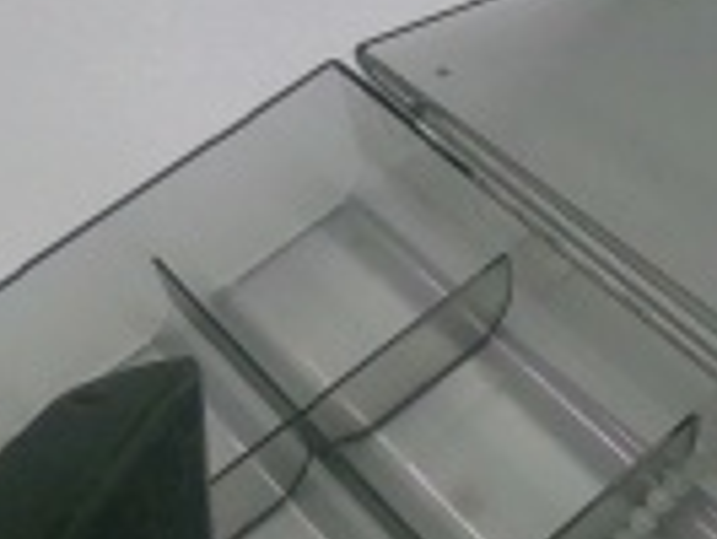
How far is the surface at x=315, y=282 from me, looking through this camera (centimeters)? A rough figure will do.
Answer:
roughly 30 centimeters
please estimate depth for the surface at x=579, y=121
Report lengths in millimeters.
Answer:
roughly 322 millimeters
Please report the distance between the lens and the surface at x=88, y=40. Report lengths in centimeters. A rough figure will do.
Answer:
roughly 38 centimeters
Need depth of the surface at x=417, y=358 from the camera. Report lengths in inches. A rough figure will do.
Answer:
roughly 11 inches
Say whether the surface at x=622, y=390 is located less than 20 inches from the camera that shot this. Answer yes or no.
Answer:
yes
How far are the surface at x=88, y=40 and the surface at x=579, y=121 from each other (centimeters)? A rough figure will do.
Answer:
roughly 16 centimeters
